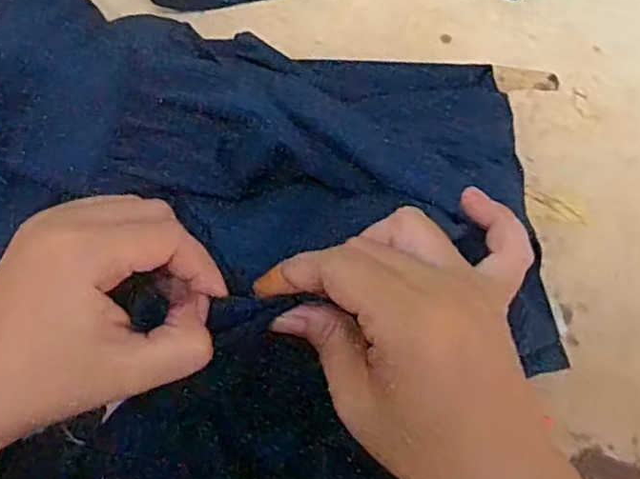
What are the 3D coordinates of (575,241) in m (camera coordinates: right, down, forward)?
(0.167, 0.001, 0.471)

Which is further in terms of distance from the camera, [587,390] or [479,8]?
[479,8]

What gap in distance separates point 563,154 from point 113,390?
37.6cm

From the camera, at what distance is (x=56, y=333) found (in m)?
0.22

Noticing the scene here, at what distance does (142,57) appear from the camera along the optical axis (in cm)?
39.6

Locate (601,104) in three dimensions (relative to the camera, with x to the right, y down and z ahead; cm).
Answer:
(19.8, -9.8, 50.8)

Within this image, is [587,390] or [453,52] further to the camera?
[453,52]

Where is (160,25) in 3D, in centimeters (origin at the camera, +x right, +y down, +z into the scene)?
(-10.7, -14.3, 41.6)

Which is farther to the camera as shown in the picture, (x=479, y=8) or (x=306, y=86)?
(x=479, y=8)

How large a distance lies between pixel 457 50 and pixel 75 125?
286 mm

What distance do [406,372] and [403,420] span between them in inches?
0.66

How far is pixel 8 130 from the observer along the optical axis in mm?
376

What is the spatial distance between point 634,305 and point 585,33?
8.15 inches

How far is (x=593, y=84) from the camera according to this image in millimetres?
512

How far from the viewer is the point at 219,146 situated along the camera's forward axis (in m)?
0.39

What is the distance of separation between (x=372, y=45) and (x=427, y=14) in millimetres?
50

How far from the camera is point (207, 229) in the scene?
0.38 metres

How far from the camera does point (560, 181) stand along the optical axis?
1.593 ft

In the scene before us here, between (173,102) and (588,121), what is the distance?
303mm

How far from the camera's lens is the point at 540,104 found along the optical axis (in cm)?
50.0

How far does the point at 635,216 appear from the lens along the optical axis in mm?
489
